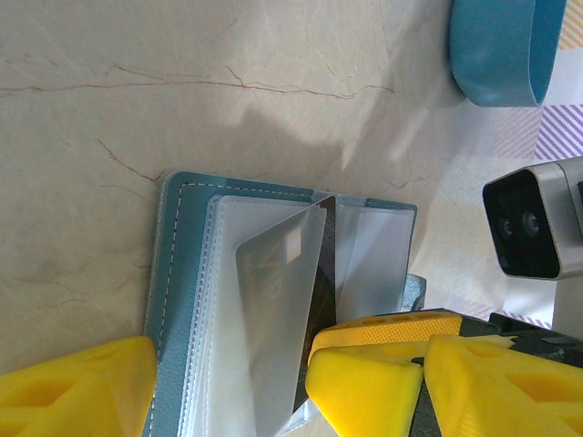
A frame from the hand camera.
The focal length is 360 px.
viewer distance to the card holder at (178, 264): 3.6 inches
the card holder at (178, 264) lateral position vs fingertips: Left 1.1 inches
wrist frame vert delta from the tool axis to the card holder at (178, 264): Up 0.8 inches
